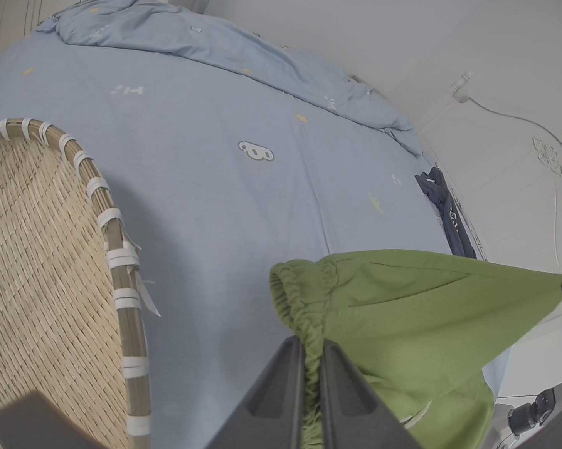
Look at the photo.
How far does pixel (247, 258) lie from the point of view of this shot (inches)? roughly 7.4 inches
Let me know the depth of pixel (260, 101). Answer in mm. roughly 362 millimeters
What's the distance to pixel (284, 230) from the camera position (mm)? roughly 224 millimeters
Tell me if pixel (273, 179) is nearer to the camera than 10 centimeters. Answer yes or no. no
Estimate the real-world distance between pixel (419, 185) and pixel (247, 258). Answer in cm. roughly 64.4 centimeters
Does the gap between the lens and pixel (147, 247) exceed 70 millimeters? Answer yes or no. yes
